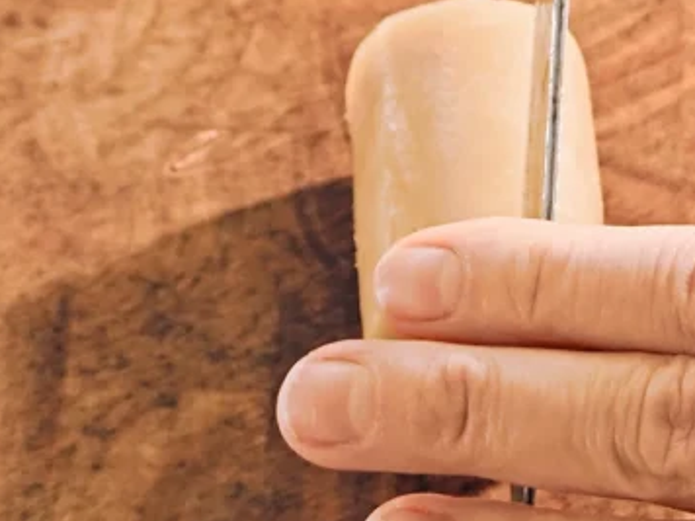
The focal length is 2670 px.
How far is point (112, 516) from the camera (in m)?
0.401
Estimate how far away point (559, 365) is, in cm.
32.6
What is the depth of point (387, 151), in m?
0.397
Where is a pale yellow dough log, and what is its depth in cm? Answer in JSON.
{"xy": [455, 123], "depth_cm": 39.1}
